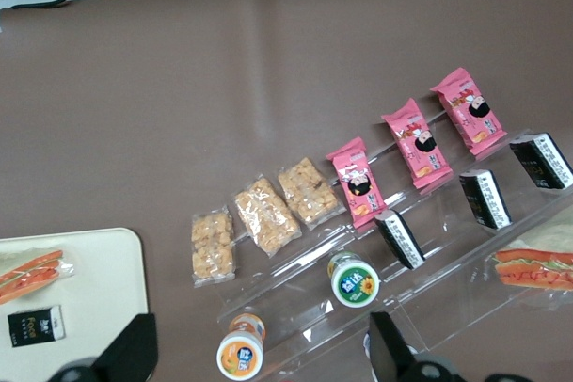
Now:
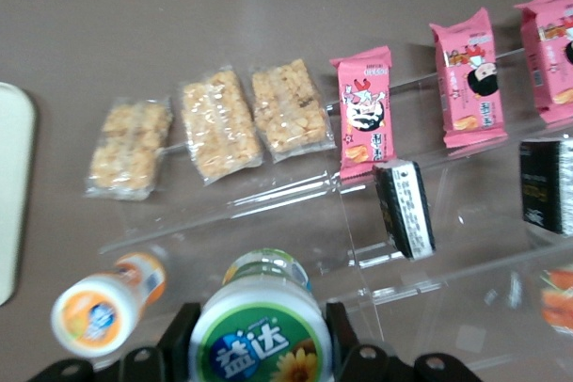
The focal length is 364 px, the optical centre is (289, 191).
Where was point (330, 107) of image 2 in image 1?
[334, 182]
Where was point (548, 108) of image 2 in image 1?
[472, 146]
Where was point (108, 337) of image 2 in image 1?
[251, 366]
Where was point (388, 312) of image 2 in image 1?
[412, 306]
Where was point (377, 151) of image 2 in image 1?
[373, 205]
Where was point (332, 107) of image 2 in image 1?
[336, 182]
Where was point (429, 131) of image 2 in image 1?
[403, 177]
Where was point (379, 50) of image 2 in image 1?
[355, 140]
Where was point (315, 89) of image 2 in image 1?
[321, 175]
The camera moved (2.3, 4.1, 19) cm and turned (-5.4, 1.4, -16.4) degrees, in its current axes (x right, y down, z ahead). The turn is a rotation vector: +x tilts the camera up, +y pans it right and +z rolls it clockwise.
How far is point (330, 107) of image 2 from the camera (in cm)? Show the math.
Same point in image 1: (334, 182)
Lens distortion: small
Corrected for the turn = (334, 182) rotated by (5.4, -1.4, 16.4) degrees = (331, 160)
Disparity in y = 160 - 107 = 53 px
Pixels from centre = 160 - 191 = -31 px
Depth = (focal length * move down - pixels from centre * move ahead) / disparity = (364 * 4.1 - (-31) * 19) / 53 = (1492.4 - (-589)) / 53 = 2081.4 / 53 = 39.3 cm
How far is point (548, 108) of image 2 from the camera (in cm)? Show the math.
Same point in image 1: (472, 146)
Lens distortion: small
Corrected for the turn = (472, 146) rotated by (5.4, -1.4, 16.4) degrees = (473, 164)
Disparity in x = 473 - 548 = -75 px
Pixels from centre = 473 - 289 = 184 px
Depth = (focal length * move right - pixels from centre * move ahead) / disparity = (364 * 2.3 - 184 * 19) / (-75) = (837.2 - 3496) / (-75) = -2658.8 / (-75) = 35.5 cm
